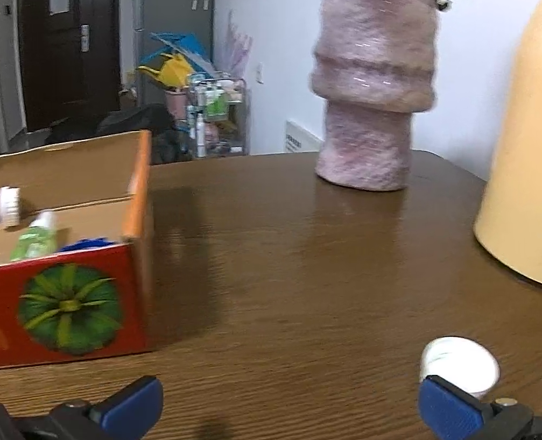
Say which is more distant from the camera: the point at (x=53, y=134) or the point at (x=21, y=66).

The point at (x=21, y=66) is farther.

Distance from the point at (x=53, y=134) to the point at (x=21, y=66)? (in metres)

Approximately 3.502 m.

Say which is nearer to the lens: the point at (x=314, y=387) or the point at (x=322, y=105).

The point at (x=314, y=387) is closest.

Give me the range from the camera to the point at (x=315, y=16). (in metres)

Close to 1.145 m.

